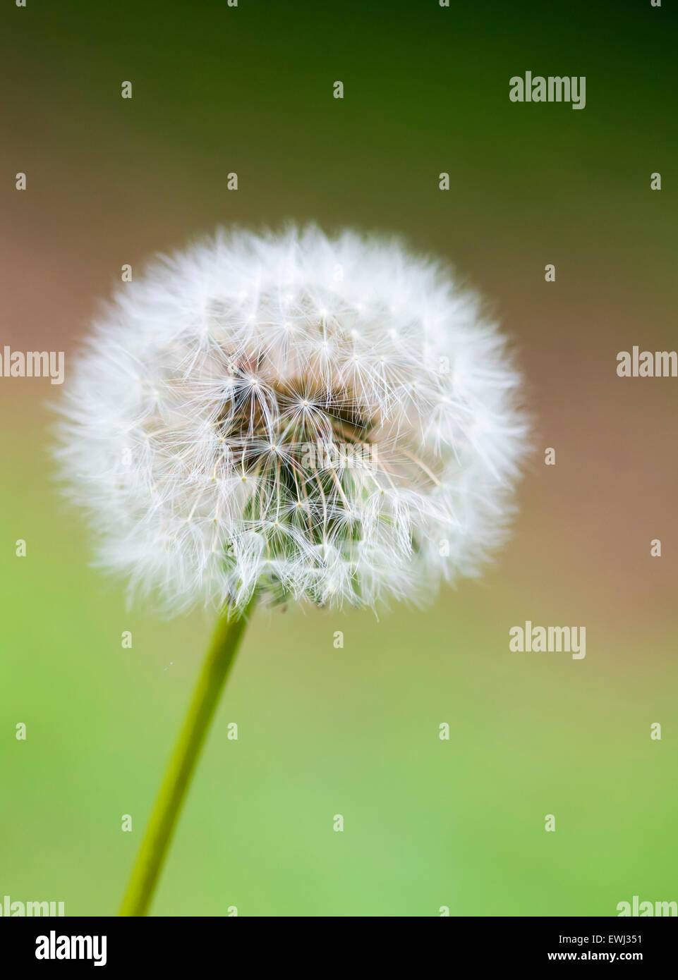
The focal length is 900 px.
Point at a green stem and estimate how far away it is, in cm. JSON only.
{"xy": [181, 764], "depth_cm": 7.9}
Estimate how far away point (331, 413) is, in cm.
8.8
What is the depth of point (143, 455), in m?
0.093
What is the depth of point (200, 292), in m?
0.098
